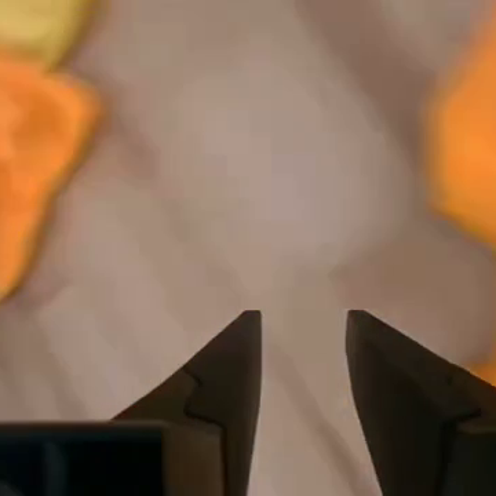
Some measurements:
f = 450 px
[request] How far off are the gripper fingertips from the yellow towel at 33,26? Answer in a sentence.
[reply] I'd put it at 27.2 centimeters.
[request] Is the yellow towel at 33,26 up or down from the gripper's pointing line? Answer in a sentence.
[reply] Move up.
